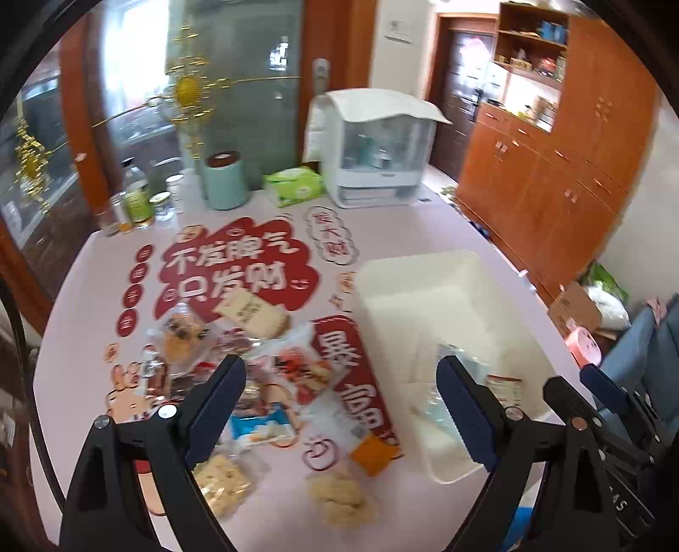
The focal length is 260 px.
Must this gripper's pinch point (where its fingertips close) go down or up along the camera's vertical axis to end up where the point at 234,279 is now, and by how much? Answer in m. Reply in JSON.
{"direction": "up", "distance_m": 0.051}

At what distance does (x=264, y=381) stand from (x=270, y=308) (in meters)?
0.119

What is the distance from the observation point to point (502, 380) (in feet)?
1.093

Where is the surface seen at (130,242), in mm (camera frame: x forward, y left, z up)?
(518, 546, 120)

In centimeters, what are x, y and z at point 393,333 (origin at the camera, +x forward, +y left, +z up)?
(40.5, -8.9, -7.2)

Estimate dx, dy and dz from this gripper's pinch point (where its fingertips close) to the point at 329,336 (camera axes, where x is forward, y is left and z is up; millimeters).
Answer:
(267, 12, -40)

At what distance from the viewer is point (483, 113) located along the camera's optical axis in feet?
5.002

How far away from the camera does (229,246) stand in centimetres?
52.1

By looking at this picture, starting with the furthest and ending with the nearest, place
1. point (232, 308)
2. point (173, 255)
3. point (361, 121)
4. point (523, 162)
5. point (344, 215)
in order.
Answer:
point (523, 162) → point (344, 215) → point (173, 255) → point (361, 121) → point (232, 308)

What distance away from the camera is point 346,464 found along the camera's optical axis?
271 millimetres

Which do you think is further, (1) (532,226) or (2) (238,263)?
(1) (532,226)

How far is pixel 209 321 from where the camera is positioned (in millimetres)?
396

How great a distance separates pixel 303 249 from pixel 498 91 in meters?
2.523

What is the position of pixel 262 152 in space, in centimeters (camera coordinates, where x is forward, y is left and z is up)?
(65.5, 21.7, 38.9)

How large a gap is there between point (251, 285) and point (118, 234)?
1.652ft

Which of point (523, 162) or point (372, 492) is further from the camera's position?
point (523, 162)

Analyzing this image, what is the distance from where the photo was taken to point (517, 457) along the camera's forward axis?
47mm

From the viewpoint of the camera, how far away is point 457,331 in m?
0.414

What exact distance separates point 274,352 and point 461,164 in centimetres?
307.9

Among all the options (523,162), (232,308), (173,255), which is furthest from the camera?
(523,162)

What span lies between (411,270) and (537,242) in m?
1.697

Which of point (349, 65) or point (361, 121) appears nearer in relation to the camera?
point (361, 121)

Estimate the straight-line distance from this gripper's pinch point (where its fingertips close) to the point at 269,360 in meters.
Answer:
0.194

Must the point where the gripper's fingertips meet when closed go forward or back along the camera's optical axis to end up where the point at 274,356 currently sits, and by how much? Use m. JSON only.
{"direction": "forward", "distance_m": 0.170}

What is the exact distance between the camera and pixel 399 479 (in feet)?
0.844

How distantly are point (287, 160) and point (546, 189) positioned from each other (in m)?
1.698

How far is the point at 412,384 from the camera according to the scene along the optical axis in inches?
12.22
